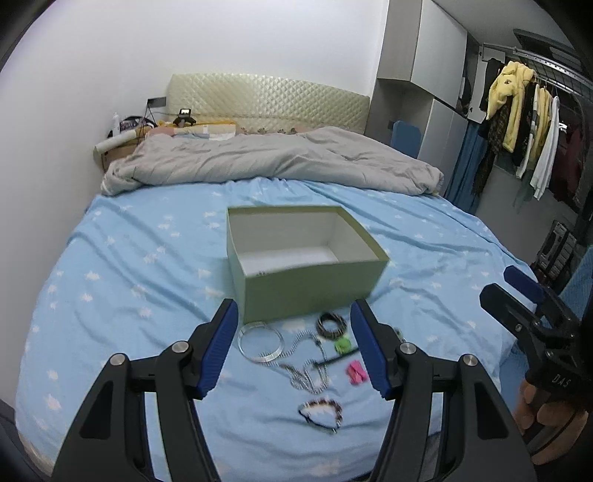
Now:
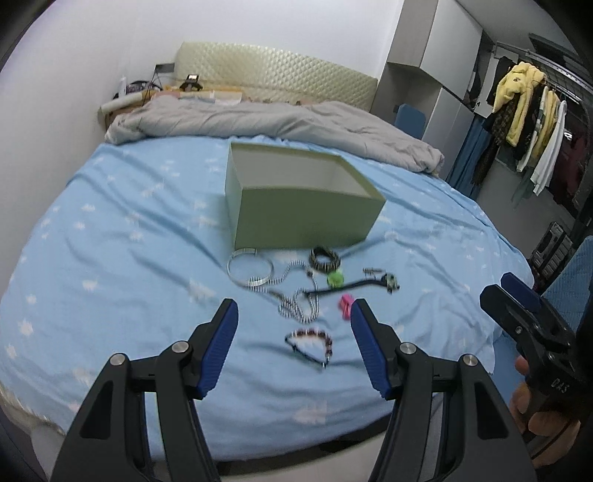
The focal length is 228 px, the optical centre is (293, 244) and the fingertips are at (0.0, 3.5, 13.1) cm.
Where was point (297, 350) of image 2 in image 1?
[310, 421]
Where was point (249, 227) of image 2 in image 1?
[256, 304]
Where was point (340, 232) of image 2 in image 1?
[346, 293]
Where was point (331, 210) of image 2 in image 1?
[336, 279]
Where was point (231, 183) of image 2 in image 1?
[233, 255]
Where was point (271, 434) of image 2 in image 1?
out of view
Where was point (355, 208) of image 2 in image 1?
[360, 271]
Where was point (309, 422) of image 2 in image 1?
[324, 474]
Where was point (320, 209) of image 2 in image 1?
[324, 280]
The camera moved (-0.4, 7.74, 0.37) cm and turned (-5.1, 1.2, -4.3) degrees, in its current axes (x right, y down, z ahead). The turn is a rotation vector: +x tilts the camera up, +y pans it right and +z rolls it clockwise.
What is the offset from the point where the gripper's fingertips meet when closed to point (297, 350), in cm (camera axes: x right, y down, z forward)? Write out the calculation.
In image 1: (310, 421)
Lens distortion: too large to triangulate
Depth by eye ≈ 22.8 cm
Right of the camera ≈ 0.5 cm
Down from the camera ≈ 11.5 cm
From the fingertips = (right, down, depth) − fingertips = (0.5, 11.5, 22.8) − (0.0, 3.5, 13.1) = (0.5, 8.0, 9.7) cm
Between the fingers? no
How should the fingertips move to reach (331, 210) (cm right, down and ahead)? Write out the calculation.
In image 1: (336, 279)
Lens distortion: small
With the camera's turn undone = (336, 279) rotated by (5.1, -1.2, 4.3) degrees = (329, 261)
Shift in y = 261 − 210 = 51 px
Pixels from centre = 261 − 244 = 17 px
Depth = (focal length × move down − pixels from centre × move ahead) ÷ shift = (228 × 7.74 − 17 × 0.37) ÷ 51 = (1764.72 − 6.29) ÷ 51 = 1758.43 ÷ 51 = 34.5 cm
Right of the camera ≈ 5.9 cm
Down from the camera ≈ -5.1 cm
From the fingertips = (right, down, depth) − fingertips = (5.9, -5.1, 34.5) − (0.0, 3.5, 13.1) = (5.9, -8.6, 21.4) cm
Between the fingers? no
